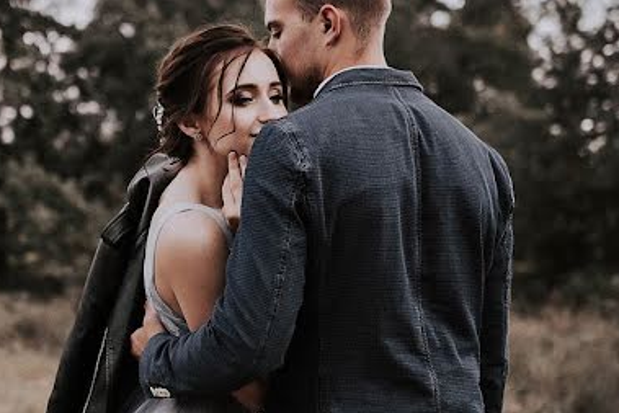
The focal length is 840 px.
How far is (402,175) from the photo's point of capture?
5.78 feet

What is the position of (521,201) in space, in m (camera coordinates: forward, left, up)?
(21.30, -5.17, 0.14)

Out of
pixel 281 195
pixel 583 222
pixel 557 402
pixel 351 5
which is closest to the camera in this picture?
pixel 281 195

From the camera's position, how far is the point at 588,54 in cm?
2234

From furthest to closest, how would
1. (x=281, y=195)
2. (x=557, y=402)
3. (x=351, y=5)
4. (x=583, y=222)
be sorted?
(x=583, y=222) → (x=557, y=402) → (x=351, y=5) → (x=281, y=195)

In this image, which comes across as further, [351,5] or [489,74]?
[489,74]

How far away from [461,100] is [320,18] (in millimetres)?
23563

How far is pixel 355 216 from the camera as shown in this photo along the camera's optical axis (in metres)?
1.72

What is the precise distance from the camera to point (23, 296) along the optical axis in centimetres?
1899

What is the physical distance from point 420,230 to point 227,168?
70 cm

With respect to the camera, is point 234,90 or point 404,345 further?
point 234,90

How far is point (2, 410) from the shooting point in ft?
28.1

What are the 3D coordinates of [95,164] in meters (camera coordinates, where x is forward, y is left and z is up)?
(21.84, 5.69, 1.13)

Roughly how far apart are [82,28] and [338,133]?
72.3ft

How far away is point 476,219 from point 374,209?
280mm

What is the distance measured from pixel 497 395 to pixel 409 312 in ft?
2.20

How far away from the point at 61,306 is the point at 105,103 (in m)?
7.44

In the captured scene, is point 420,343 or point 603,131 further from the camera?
point 603,131

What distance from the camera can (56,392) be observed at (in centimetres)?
234

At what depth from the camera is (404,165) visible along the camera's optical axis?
177cm

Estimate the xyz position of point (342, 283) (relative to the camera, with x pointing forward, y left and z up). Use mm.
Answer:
(1726, -63, -154)

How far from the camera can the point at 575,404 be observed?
9048 millimetres

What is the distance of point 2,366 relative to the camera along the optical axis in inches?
441
